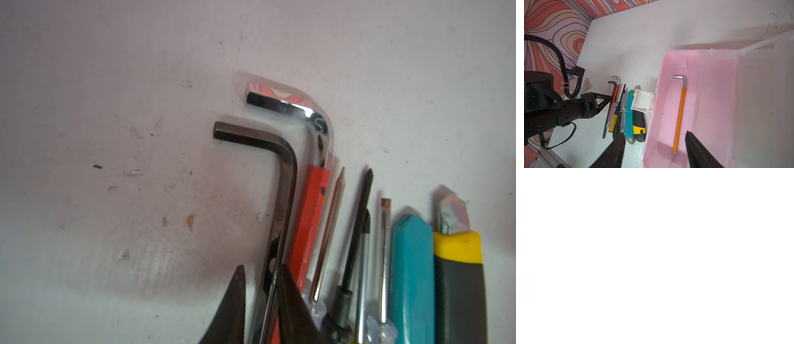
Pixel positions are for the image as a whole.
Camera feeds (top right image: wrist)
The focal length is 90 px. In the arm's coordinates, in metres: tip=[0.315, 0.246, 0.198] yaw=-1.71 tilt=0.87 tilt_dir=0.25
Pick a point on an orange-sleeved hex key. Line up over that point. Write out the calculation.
Orange-sleeved hex key: pixel (679, 116)
Going straight down, the gripper lands at: (679, 124)
Offset right in the picture ≈ 0.000 m
Offset up in the picture ≈ 0.019 m
Picture right, in the arm's axes = (cos(yaw), sin(yaw)) = (cos(-1.71), sin(-1.71)) = (-0.139, -0.990)
Picture up, in the arm's axes = (-sin(yaw), cos(yaw)) = (0.990, -0.139)
Move = offset right × picture right + offset up × picture up = 0.000 × (-0.139, -0.990) + 0.019 × (0.990, -0.139) = (0.019, -0.003) m
Target = tip + move = (0.315, 0.246) + (0.019, -0.003) = (0.334, 0.243) m
Length of the move = √(0.019² + (-0.003)²) = 0.019 m
Already lined up (within 0.02 m)? 0.019 < 0.02, so yes
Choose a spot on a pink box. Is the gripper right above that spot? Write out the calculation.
Pink box: pixel (655, 116)
Going straight down, the gripper lands at: (679, 124)
Offset right in the picture ≈ -0.050 m
Offset up in the picture ≈ 0.019 m
Picture right, in the arm's axes = (cos(yaw), sin(yaw)) = (cos(-1.71), sin(-1.71)) = (-0.139, -0.990)
Picture up, in the arm's axes = (-sin(yaw), cos(yaw)) = (0.990, -0.139)
Move = offset right × picture right + offset up × picture up = -0.050 × (-0.139, -0.990) + 0.019 × (0.990, -0.139) = (0.026, 0.047) m
Target = tip + move = (0.315, 0.246) + (0.026, 0.047) = (0.341, 0.293) m
Length of the move = √(0.026² + 0.047²) = 0.054 m
Lined up (within 0.02 m)? 0.054 ≥ 0.02, so no
